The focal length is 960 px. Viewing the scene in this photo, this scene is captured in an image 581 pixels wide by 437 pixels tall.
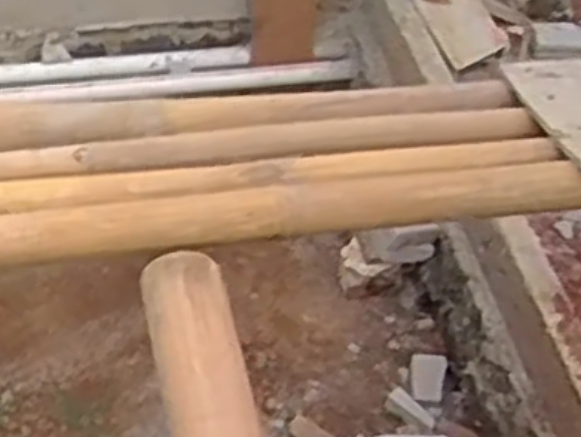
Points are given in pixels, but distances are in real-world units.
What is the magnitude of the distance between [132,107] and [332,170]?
253 mm

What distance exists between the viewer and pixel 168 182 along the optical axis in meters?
1.05

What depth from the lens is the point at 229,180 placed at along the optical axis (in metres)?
1.06

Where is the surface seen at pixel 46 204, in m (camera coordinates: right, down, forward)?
(-0.250, -0.014, 0.995)

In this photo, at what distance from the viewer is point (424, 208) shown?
105.5 centimetres

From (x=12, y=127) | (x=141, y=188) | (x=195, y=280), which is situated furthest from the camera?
(x=12, y=127)

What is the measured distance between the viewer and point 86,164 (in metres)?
1.10

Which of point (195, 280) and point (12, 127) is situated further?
point (12, 127)

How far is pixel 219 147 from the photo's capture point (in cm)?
108.6

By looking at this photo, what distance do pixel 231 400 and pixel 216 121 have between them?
474 mm

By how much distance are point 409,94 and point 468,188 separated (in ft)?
0.69

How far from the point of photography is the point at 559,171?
1078 mm

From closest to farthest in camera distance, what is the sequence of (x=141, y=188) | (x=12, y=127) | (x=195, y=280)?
1. (x=195, y=280)
2. (x=141, y=188)
3. (x=12, y=127)

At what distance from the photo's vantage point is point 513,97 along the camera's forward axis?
4.077 ft

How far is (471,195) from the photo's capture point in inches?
41.61

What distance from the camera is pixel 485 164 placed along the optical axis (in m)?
1.12

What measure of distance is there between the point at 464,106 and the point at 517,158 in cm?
12.5

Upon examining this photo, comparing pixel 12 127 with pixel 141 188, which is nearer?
pixel 141 188

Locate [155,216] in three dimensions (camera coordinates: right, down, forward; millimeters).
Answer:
(-137, -2, 981)

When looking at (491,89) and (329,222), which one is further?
(491,89)

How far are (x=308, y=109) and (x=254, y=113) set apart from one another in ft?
0.23

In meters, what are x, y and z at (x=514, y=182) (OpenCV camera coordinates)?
(0.249, -0.040, 1.063)

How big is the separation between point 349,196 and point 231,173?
0.438 ft
